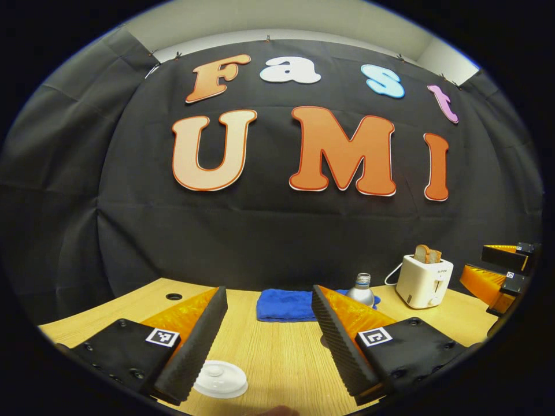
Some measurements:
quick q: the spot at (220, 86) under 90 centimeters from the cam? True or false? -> True.
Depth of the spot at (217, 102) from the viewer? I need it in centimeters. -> 56.2
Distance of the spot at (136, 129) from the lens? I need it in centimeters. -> 54.5
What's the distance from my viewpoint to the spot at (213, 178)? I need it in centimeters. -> 57.3
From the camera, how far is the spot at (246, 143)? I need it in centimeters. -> 56.3
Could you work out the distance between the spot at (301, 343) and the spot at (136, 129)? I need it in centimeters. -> 100.7
